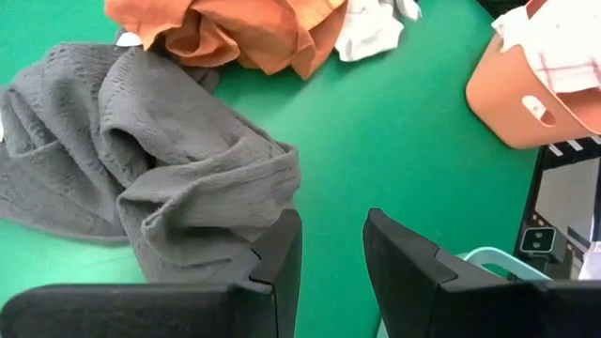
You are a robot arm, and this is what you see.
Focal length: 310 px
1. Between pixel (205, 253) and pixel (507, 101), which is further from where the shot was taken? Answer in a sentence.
Pixel (507, 101) is the more distant one.
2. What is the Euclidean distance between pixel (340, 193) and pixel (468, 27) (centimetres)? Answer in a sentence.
I'd say 45 centimeters.
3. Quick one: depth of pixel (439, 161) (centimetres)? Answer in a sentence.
The camera is 46 centimeters from pixel (439, 161).
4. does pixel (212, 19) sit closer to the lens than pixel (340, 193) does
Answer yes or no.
Yes
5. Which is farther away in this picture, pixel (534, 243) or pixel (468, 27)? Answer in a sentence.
Pixel (468, 27) is the more distant one.
